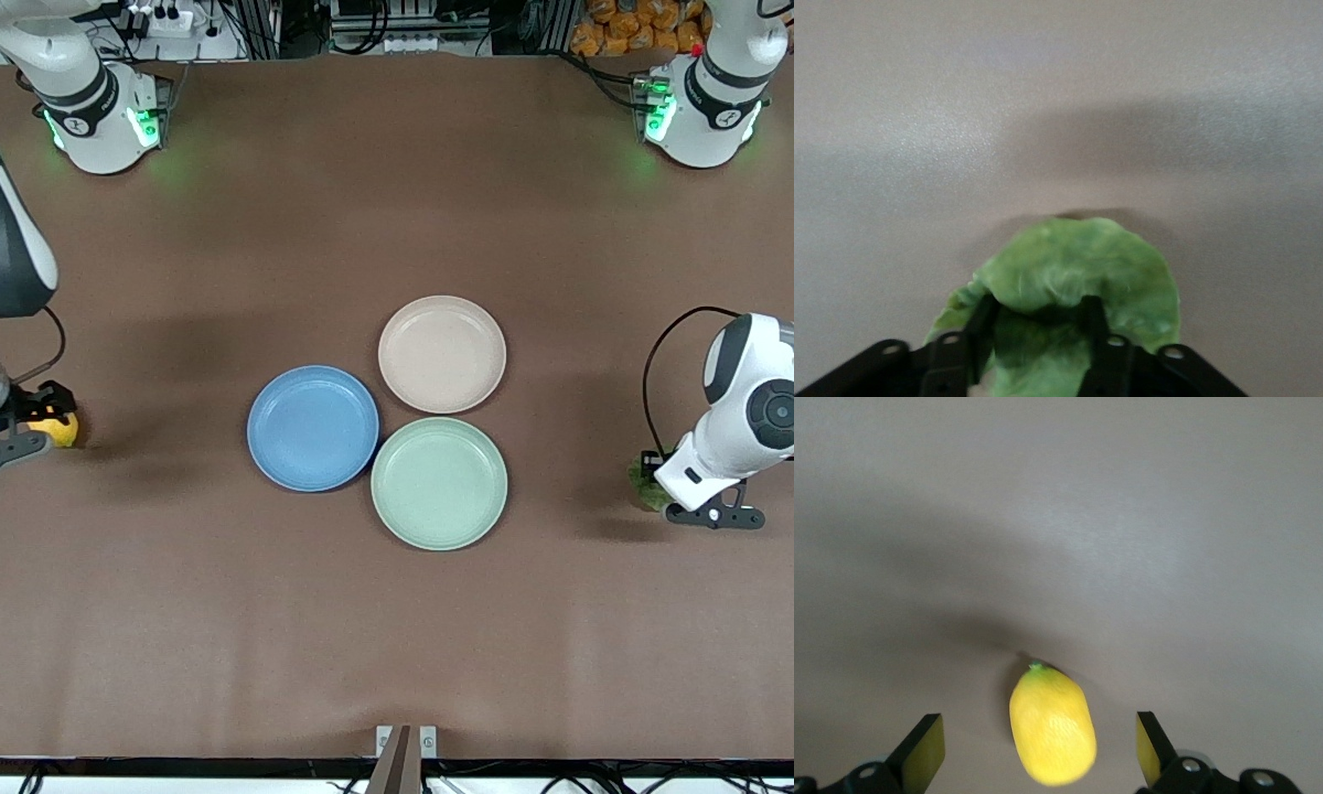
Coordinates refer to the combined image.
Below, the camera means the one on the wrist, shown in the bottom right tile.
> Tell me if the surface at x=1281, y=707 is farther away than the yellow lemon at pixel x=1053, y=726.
yes
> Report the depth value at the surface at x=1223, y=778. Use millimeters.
104
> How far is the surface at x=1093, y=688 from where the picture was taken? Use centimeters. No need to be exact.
27
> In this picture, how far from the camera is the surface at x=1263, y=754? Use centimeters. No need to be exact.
29
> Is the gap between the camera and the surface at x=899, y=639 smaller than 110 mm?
no
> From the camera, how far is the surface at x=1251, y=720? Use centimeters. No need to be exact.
28
